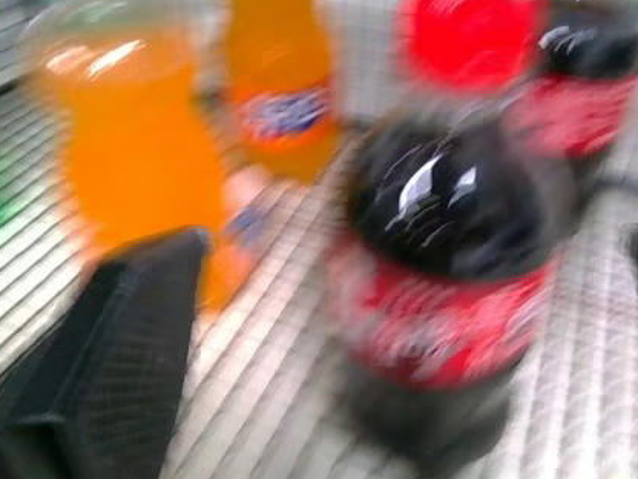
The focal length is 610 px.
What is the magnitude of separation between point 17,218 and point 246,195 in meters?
0.141

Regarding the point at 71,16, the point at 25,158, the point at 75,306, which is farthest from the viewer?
the point at 25,158

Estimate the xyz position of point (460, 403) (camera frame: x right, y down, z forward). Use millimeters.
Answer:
(45, 52, 191)

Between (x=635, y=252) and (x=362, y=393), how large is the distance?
0.126 meters

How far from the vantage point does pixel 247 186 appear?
289 millimetres

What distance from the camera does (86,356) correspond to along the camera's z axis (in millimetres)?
65

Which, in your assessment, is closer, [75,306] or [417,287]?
[75,306]

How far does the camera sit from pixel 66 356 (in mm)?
65

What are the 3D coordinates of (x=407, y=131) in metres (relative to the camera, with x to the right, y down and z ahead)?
(0.023, -0.028, 0.156)

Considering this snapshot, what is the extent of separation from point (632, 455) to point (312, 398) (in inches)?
4.59

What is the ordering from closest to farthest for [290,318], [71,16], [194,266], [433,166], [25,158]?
1. [194,266]
2. [433,166]
3. [71,16]
4. [290,318]
5. [25,158]

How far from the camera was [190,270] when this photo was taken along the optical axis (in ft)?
0.314

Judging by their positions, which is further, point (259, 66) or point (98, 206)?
point (259, 66)

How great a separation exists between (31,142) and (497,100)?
340mm

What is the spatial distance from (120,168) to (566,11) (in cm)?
17.8

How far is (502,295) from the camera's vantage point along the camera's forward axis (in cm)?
15.7

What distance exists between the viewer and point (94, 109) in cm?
19.5

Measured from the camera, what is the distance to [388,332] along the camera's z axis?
17.2 centimetres

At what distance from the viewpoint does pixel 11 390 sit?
0.203ft

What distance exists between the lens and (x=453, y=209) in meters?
0.148

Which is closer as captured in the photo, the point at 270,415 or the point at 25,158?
the point at 270,415

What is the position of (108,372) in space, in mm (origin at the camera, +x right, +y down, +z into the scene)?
(-23, 14, 67)

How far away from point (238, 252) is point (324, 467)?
4.08 inches
